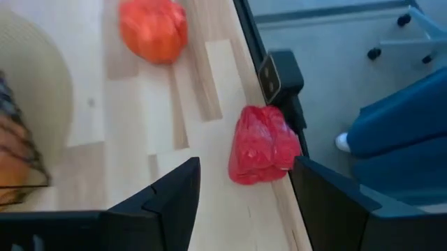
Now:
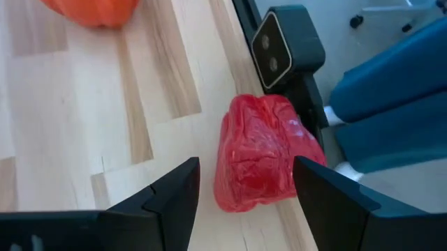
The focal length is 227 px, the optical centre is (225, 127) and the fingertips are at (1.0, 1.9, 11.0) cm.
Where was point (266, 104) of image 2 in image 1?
[264, 111]
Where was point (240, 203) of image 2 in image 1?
[246, 178]
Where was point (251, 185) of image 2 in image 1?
[253, 167]
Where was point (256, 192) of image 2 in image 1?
[257, 171]
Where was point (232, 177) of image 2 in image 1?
[241, 161]
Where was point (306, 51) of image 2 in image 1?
[290, 78]
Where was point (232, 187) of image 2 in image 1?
[240, 168]
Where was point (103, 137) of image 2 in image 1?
[157, 132]
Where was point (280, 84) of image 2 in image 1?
[277, 101]
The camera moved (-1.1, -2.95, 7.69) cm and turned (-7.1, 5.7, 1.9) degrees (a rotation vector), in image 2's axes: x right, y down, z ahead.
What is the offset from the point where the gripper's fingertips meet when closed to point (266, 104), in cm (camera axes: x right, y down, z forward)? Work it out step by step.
Match in image 1: (264, 111)
Lens distortion: small
Corrected for the turn = (264, 111) rotated by (7.1, -5.7, -1.9) degrees = (240, 82)
Parallax in x = 240 - 266 = -26 px
Pixels from centre = 240 - 225 = 15 px
Depth = (focal length * move right - pixels from centre * move ahead) / parallax = (227 * (-1.1) - 15 * 7.69) / (-26) = (-249.7 - 115.35) / (-26) = -365.05 / (-26) = 14.0 cm
Right of the camera = (x - centre x) * depth / focal length = (266 - 225) * 14.0 / 227 = 2.5 cm
Down from the camera = (y - centre y) * depth / focal length = (104 - 127) * 14.0 / 227 = -1.4 cm
Offset = (right, down, depth) - fingertips = (2.5, -1.4, 14.0) - (1.0, 1.9, 11.0) = (1.5, -3.3, 3.0) cm
Between the fingers? no
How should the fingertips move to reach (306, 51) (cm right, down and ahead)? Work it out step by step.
Match in image 1: (290, 78)
Lens distortion: small
Corrected for the turn = (290, 78) rotated by (7.1, -5.7, -1.9) degrees = (266, 47)
Parallax in x = 266 - 306 = -40 px
Pixels from centre = 266 - 225 = 41 px
Depth = (focal length * move right - pixels from centre * move ahead) / parallax = (227 * (-1.1) - 41 * 7.69) / (-40) = (-249.7 - 315.29) / (-40) = -564.99 / (-40) = 14.1 cm
Right of the camera = (x - centre x) * depth / focal length = (306 - 225) * 14.1 / 227 = 5.0 cm
Down from the camera = (y - centre y) * depth / focal length = (51 - 127) * 14.1 / 227 = -4.7 cm
Offset = (right, down, depth) - fingertips = (5.0, -4.7, 14.1) - (1.0, 1.9, 11.0) = (4.0, -6.6, 3.1) cm
Between the fingers? no
